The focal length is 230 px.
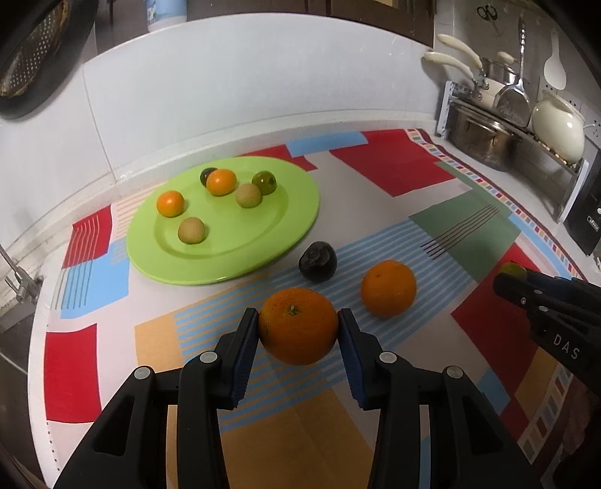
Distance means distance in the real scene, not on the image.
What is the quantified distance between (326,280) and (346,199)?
0.12 meters

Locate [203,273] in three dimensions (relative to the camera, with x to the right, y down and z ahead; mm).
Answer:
(-74, 14, 171)

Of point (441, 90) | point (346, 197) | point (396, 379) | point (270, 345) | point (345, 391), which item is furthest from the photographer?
point (441, 90)

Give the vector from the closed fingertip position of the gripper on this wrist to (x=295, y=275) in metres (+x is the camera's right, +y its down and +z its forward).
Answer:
(-0.001, -0.019, 0.057)

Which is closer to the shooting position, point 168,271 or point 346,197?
point 168,271

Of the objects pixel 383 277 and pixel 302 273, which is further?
pixel 302 273

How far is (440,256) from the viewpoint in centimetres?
19.6

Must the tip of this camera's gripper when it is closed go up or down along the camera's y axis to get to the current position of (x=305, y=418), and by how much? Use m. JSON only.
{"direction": "down", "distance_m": 0.063}

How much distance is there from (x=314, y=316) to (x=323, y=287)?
3.12 inches

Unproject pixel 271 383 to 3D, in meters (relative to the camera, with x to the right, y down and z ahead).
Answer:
(-0.017, 0.081, 0.129)

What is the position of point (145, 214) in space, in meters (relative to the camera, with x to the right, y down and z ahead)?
(-0.182, -0.048, 0.229)

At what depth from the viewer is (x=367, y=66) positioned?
306 millimetres

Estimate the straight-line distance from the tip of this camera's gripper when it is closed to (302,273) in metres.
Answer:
0.05

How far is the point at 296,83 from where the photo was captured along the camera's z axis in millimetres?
292

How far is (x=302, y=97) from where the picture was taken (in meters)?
0.31

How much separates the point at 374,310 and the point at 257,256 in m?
0.10

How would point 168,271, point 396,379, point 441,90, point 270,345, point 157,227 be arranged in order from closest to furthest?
point 396,379
point 270,345
point 168,271
point 157,227
point 441,90

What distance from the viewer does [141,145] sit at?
24.9 cm

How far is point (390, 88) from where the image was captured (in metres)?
0.36

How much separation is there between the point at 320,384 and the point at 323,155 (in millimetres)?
322

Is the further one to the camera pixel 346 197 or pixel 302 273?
pixel 346 197

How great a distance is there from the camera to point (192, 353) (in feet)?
0.46

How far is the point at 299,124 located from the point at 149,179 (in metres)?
0.25

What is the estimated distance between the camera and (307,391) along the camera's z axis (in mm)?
125

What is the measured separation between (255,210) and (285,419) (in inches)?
7.80

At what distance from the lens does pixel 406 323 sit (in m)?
0.15

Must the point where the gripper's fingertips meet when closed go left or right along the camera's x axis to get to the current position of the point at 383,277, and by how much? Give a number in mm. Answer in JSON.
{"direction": "right", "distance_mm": 56}
